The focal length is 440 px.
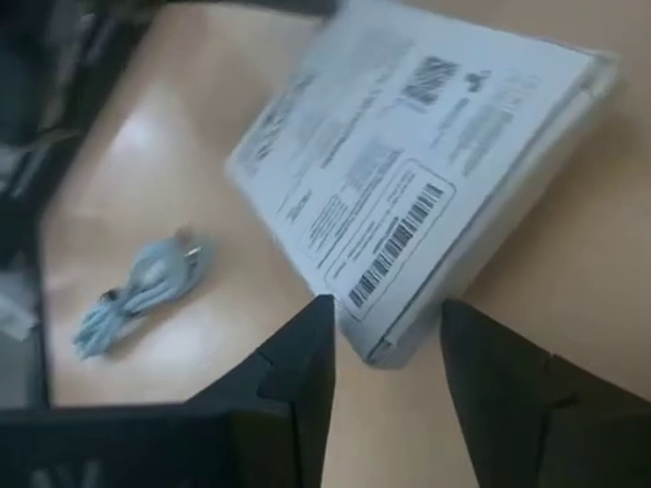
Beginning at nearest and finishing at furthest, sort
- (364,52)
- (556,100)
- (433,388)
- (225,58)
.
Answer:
(556,100), (433,388), (364,52), (225,58)

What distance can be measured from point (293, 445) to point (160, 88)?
28.2 cm

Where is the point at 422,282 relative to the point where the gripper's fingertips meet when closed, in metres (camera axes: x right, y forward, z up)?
(0.003, -0.008, 0.010)

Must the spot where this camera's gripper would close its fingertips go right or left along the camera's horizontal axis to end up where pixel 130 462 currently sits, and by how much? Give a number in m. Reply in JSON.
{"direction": "left", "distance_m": 0.036}

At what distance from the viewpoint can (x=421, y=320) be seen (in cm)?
10.1

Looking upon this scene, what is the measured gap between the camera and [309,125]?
0.14 meters

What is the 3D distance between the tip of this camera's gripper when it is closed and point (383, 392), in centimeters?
2.4

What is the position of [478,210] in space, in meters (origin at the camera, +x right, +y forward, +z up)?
(0.034, 0.095, 0.007)

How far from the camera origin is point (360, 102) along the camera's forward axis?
0.431ft

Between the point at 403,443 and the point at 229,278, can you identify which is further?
the point at 229,278

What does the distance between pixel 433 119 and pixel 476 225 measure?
32 millimetres

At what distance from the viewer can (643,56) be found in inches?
3.66

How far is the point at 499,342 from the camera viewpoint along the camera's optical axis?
0.250 feet

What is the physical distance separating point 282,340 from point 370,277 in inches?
1.55

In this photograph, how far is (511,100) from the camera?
0.314 feet

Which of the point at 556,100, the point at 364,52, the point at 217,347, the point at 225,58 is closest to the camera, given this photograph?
the point at 556,100

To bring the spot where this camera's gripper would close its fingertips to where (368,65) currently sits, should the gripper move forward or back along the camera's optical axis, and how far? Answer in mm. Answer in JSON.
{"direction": "forward", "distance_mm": 26}

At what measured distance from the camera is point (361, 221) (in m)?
0.12

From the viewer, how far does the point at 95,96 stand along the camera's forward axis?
0.35 m

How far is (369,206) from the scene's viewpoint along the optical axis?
0.12 metres

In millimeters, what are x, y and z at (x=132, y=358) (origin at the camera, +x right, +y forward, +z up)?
(-93, 222, -56)

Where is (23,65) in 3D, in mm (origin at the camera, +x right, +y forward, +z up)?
(-87, 135, 52)

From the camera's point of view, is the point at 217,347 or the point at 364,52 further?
the point at 217,347

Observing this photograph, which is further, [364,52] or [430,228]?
[364,52]

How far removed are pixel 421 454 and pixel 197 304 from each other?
0.12 metres

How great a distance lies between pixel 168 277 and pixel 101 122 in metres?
0.22

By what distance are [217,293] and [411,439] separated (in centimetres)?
10.5
